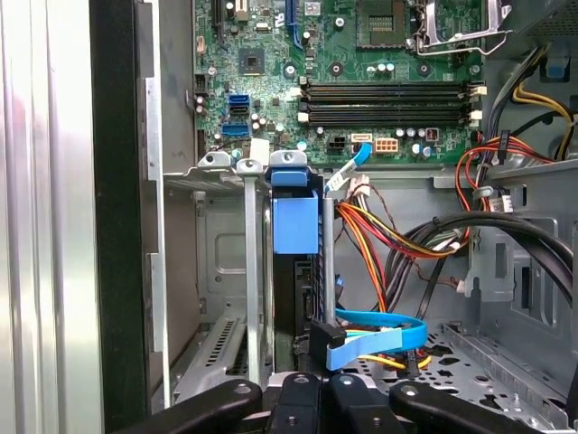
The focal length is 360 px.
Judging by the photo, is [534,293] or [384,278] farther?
[534,293]

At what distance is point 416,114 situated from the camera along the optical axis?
0.307 metres

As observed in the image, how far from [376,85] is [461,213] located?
5.12 inches

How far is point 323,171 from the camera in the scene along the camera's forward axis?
12.88 inches

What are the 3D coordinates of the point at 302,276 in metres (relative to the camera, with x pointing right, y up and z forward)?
(0.007, -0.027, 0.176)

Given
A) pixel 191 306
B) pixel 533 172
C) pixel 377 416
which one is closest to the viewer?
pixel 377 416

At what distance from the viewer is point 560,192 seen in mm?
223

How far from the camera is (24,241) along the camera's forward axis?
331mm

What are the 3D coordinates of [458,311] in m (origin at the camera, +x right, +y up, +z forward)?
(0.158, -0.084, 0.332)

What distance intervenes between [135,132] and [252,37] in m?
0.201

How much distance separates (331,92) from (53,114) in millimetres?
256

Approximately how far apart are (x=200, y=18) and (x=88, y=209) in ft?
0.655

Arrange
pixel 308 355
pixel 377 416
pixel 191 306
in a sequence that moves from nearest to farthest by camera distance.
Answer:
1. pixel 377 416
2. pixel 308 355
3. pixel 191 306

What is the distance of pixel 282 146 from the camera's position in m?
0.311

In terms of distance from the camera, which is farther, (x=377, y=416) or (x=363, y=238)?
(x=363, y=238)

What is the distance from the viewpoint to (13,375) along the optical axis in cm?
33.4

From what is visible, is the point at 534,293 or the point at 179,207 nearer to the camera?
the point at 179,207

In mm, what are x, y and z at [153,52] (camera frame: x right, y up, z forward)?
(-61, 75, 158)

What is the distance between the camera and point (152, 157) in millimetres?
159

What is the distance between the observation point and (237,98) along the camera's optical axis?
306 mm

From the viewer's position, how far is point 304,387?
0.113 m

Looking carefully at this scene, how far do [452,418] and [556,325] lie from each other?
0.600 feet

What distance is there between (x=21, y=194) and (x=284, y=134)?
0.251 m
